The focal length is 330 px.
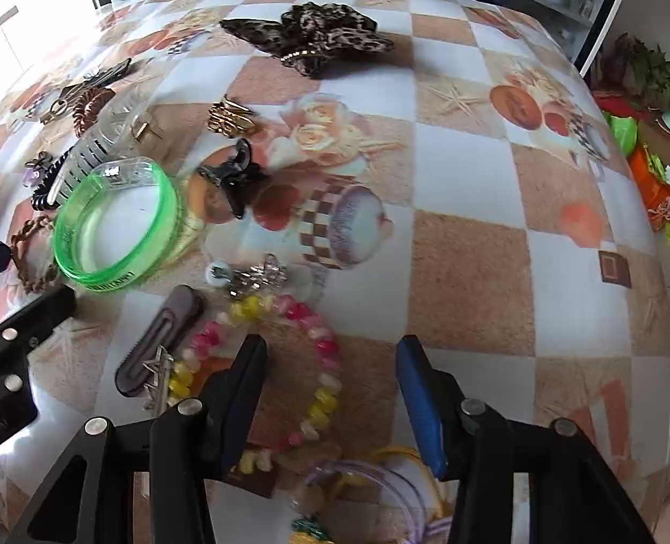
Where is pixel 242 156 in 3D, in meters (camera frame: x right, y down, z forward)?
(-0.042, -0.053, 0.141)

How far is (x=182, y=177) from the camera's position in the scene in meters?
0.160

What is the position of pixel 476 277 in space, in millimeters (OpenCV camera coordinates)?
(64, 3, 139)

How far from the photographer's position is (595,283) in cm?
13.3

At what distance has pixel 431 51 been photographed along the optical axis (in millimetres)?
220

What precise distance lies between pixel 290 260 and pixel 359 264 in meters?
0.030

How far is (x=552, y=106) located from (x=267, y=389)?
0.885 ft

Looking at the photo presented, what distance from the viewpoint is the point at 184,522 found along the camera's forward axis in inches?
1.66

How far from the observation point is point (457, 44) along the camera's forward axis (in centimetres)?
22.7

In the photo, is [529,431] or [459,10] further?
[459,10]

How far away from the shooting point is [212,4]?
274 mm

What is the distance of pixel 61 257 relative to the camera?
12.5 cm

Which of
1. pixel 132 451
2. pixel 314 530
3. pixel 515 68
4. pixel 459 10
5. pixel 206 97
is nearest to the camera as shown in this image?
pixel 132 451

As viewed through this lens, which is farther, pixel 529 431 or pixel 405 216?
pixel 405 216

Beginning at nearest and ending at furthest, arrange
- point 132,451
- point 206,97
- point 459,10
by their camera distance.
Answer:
1. point 132,451
2. point 206,97
3. point 459,10

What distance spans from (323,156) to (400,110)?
0.210 feet

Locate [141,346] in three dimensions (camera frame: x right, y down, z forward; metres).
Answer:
(-0.082, 0.032, 0.120)

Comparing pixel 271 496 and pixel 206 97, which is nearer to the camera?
pixel 271 496

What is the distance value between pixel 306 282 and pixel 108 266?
0.102 m

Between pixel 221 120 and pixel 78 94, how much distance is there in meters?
0.179

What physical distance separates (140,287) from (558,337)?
195 mm

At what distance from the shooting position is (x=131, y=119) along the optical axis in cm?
14.8

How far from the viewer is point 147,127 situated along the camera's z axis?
152mm
